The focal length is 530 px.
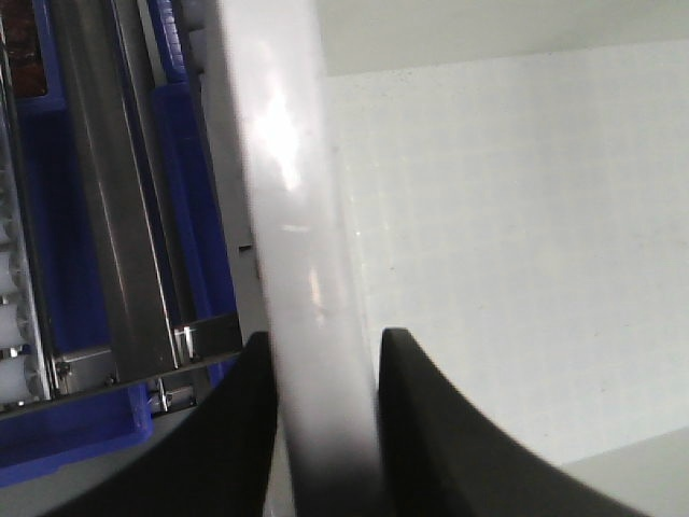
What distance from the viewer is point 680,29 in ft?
1.087

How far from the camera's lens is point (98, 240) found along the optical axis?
33.9 cm

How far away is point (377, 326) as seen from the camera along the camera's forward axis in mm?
310

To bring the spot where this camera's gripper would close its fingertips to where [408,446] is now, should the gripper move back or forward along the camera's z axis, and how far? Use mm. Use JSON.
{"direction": "back", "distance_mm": 27}

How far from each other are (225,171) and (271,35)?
0.523 ft

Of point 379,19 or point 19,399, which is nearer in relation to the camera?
point 379,19

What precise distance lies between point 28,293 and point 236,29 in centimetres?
33.9

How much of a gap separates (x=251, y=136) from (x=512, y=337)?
10.75 inches

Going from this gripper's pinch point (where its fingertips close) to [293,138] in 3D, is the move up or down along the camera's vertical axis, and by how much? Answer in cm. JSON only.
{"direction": "up", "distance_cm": 4.5}

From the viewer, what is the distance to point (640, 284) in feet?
1.127

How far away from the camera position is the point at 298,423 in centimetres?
8.6

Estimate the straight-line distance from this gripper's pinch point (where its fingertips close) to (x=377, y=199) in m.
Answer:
0.200

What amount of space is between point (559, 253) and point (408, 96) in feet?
0.440

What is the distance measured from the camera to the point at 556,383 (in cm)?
32.4

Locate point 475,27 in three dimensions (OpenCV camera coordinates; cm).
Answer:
(7.3, -10.5, 27.1)

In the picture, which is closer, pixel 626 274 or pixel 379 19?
pixel 379 19

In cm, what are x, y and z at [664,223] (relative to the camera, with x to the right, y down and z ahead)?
(21.9, -0.7, 35.3)

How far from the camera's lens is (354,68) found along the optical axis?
0.965 ft

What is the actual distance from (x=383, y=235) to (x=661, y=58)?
0.737ft

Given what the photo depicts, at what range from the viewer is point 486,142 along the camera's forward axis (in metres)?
0.323

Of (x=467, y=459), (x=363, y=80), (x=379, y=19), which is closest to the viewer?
(x=467, y=459)

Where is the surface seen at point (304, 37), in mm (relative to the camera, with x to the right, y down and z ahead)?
(-4, -30, 82)

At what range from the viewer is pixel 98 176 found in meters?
0.349

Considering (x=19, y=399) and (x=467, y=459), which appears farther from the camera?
(x=19, y=399)

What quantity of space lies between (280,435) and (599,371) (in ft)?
0.970

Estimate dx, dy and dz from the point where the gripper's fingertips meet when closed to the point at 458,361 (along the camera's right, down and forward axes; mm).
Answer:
(70, 41, 178)

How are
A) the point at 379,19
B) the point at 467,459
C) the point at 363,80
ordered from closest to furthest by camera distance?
the point at 467,459 → the point at 379,19 → the point at 363,80
